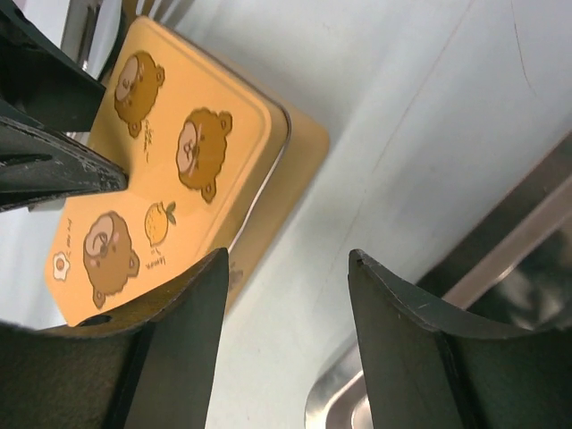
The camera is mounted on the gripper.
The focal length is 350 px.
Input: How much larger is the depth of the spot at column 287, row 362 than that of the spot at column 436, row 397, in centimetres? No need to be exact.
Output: roughly 14 centimetres
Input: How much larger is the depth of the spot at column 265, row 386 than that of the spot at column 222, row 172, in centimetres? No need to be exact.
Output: roughly 6 centimetres
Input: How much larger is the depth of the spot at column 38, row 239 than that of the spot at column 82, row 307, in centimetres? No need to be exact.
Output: roughly 16 centimetres
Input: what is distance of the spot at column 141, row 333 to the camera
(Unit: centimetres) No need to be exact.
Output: roughly 7 centimetres
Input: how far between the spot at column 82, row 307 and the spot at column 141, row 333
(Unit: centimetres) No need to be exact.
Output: roughly 19 centimetres
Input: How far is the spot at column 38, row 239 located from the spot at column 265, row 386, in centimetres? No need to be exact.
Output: roughly 32 centimetres
